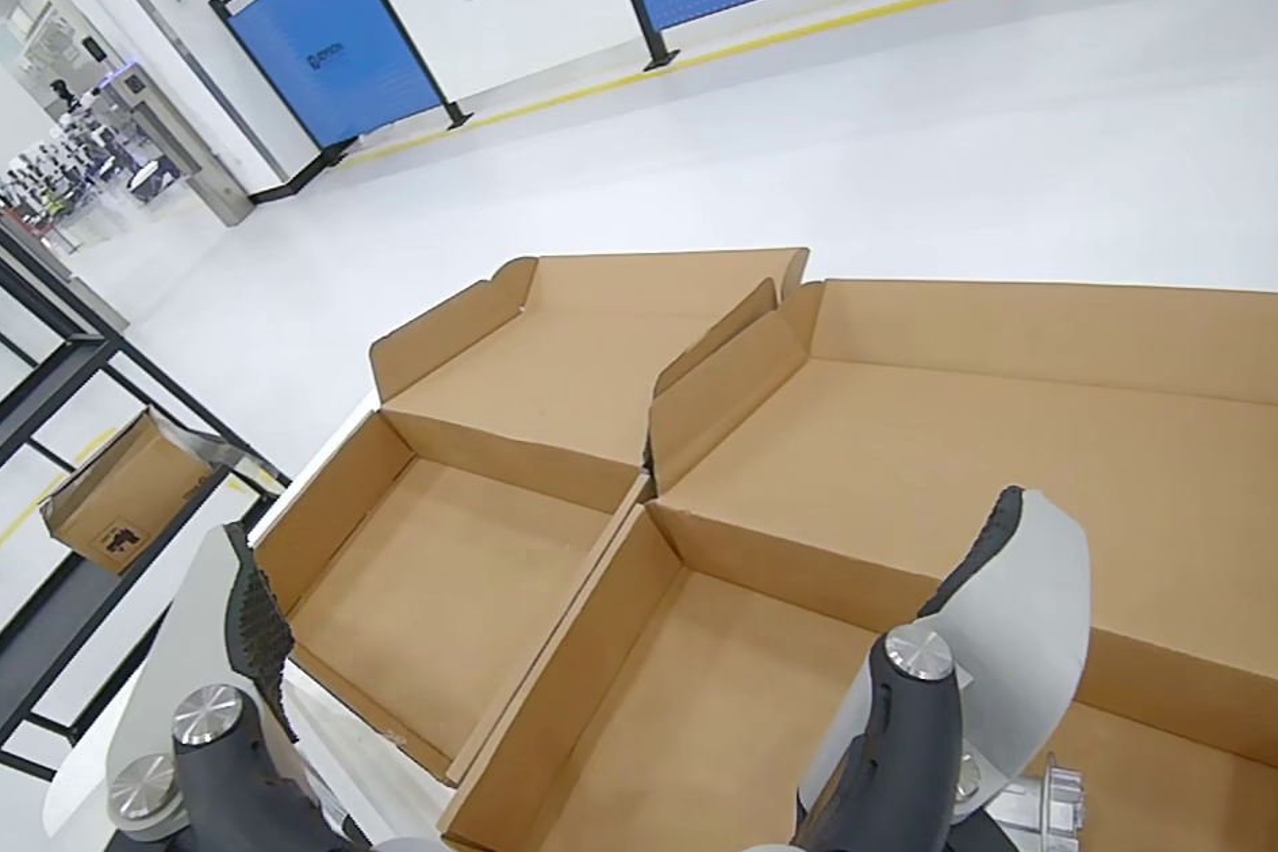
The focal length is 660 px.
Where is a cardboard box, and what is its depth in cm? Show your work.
Pixel: (436, 551)
Edge pixels: (331, 689), (621, 257)
Apparent size = sqrt((621 - 331)^2 + (689 - 257)^2) = 520 px
Physical size: about 45.8 cm
Distance from the camera = focal length * physical size / apparent size = 660 * 45.8 / 520 = 58.1 cm
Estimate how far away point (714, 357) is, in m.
0.427
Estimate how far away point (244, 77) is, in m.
3.538
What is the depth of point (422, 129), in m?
3.977
